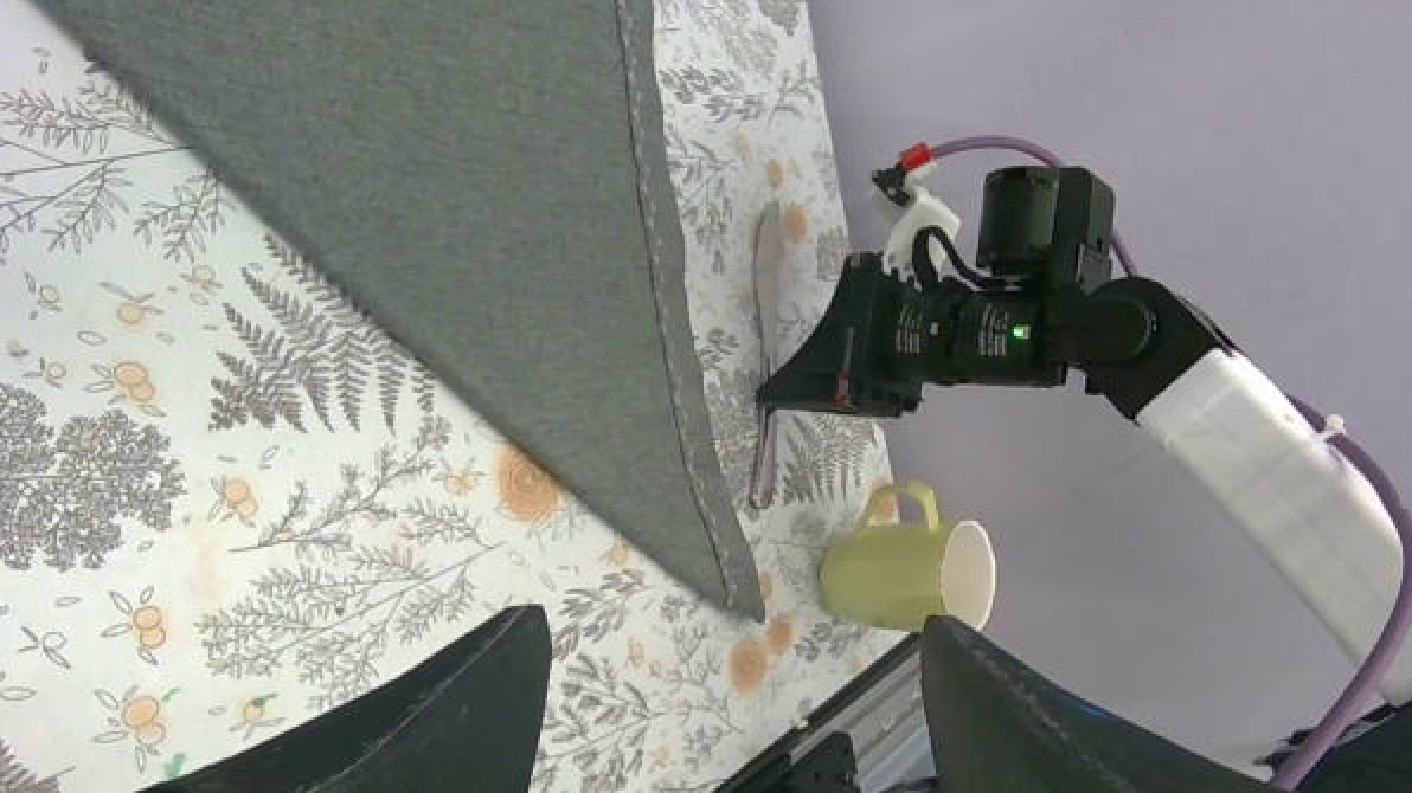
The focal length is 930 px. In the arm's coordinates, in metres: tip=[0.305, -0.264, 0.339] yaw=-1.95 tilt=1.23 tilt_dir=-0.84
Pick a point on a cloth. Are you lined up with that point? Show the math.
Cloth: pixel (434, 112)
Spot straight below the gripper: (72, 627)
Gap right in the picture ~ 0.129 m
Gap up in the picture ~ 0.260 m
Picture right, in the arm's axes = (cos(yaw), sin(yaw)) = (cos(-1.95), sin(-1.95)) = (-0.370, -0.929)
Picture up, in the arm's axes = (-sin(yaw), cos(yaw)) = (0.929, -0.370)
Move = gap right * picture right + gap up * picture up = 0.129 * (-0.370, -0.929) + 0.260 * (0.929, -0.370) = (0.194, -0.216) m
Target = tip + move = (0.305, -0.264) + (0.194, -0.216) = (0.499, -0.480) m
Distance to move = sqrt(0.194**2 + (-0.216)**2) = 0.290 m
Lined up (within 0.02 m)? 0.290 >= 0.02, so no
